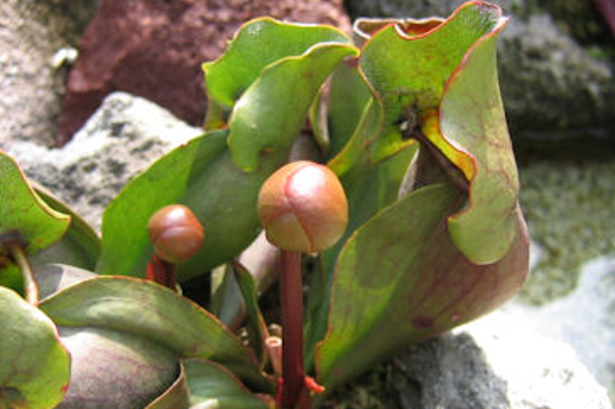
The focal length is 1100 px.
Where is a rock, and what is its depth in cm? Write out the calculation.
Position in the image: (103, 152)
Edges: (39, 183), (176, 119)
Apparent size = √((176 - 39)² + (183 - 119)²) = 151 px
Real size ≈ 5.3 cm
Distance from the camera = focal length × real size / apparent size = 1100 × 5.3 / 151 = 38.6 cm
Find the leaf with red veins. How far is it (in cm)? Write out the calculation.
Position in the image: (152, 320)
Edges: (61, 291), (266, 381)
Apparent size = √((266 - 61)² + (381 - 291)²) = 224 px
Real size ≈ 6.1 cm
Distance from the camera = focal length × real size / apparent size = 1100 × 6.1 / 224 = 30.0 cm
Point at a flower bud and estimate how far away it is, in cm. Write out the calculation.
Position in the image: (303, 208)
Edges: (286, 164), (320, 250)
Apparent size = √((320 - 286)² + (250 - 164)²) = 92 px
Real size ≈ 2.3 cm
Distance from the camera = focal length × real size / apparent size = 1100 × 2.3 / 92 = 27.5 cm
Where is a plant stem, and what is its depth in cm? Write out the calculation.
Position in the image: (291, 328)
Edges: (289, 250), (293, 408)
Apparent size = √((293 - 289)² + (408 - 250)²) = 158 px
Real size ≈ 4.4 cm
Distance from the camera = focal length × real size / apparent size = 1100 × 4.4 / 158 = 30.6 cm
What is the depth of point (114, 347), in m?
0.293
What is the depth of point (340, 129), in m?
0.356
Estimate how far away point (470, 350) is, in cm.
33.8
